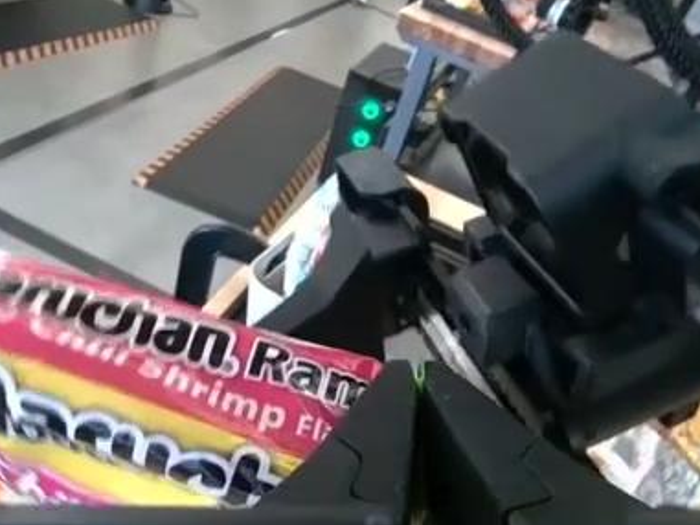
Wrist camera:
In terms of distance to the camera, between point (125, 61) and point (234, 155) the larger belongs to point (125, 61).
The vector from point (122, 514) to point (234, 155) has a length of two hundred forty-five centimetres.
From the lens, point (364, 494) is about six centimetres away.
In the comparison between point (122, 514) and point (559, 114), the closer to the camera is point (122, 514).
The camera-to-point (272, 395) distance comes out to eleven centimetres.
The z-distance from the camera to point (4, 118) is two hundred sixteen centimetres.
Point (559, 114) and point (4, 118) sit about two hundred forty-four centimetres from each other.
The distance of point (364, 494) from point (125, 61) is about three hundred four centimetres.
